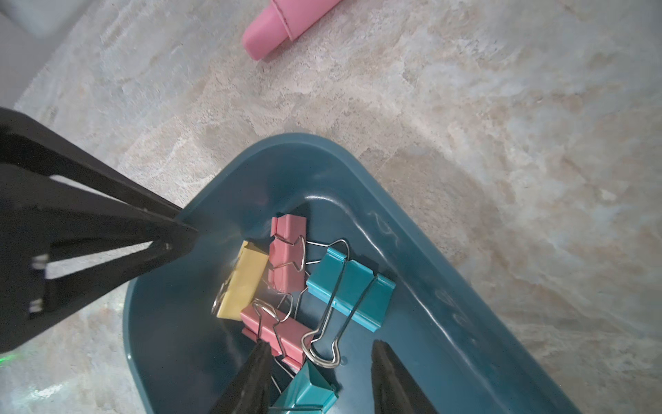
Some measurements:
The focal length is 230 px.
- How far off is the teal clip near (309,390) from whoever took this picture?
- ~146 millimeters
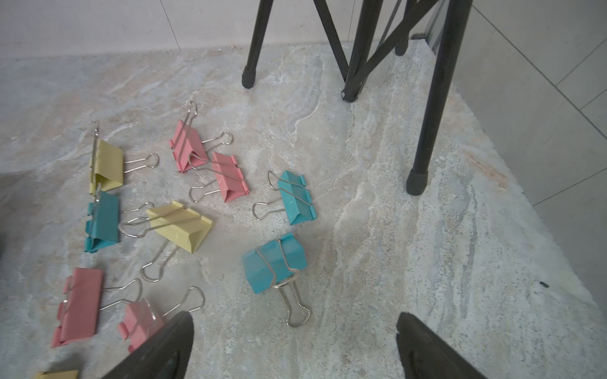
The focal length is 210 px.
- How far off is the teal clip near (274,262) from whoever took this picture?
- ~174 millimeters
